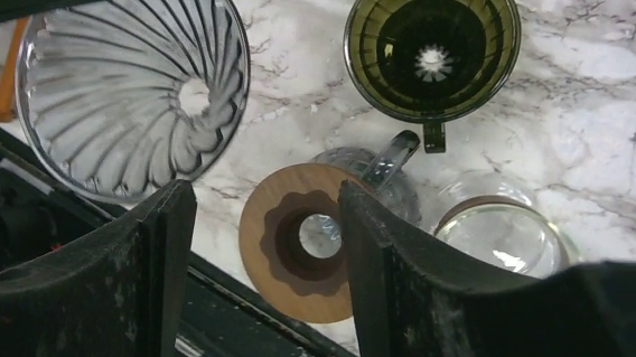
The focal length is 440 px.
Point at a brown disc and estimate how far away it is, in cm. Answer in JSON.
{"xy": [304, 285], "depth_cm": 27.5}
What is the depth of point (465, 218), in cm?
23.9
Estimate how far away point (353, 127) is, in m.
0.37
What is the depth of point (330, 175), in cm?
27.0
